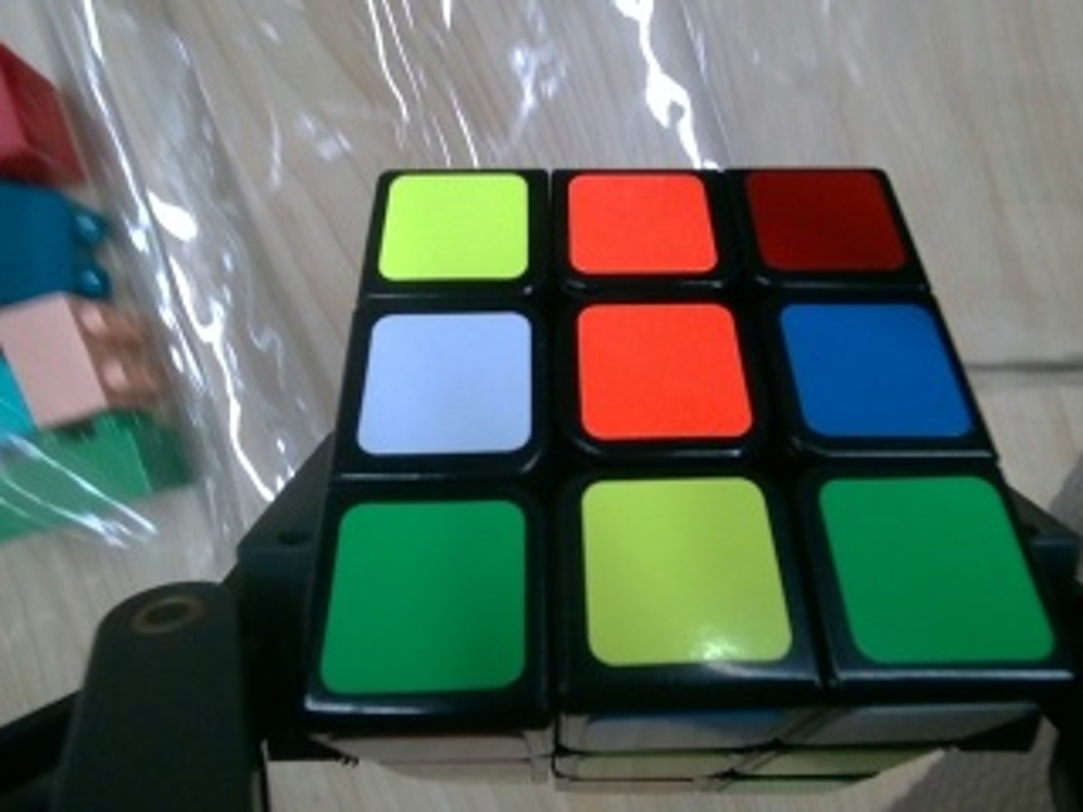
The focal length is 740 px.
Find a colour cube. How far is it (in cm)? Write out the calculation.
Position in the image: (678, 583)
Opposite edges: (333, 480), (1003, 480)
Apparent span = 1003 − 333 = 670 px
Physical span ≈ 6.4 cm
Depth = focal length × physical span / apparent span = 740 × 6.4 / 670 = 7.1 cm
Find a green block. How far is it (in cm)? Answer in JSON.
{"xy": [96, 465], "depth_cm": 19.9}
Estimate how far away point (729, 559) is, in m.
0.066
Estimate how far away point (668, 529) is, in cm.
6.7
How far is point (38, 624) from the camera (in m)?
0.217
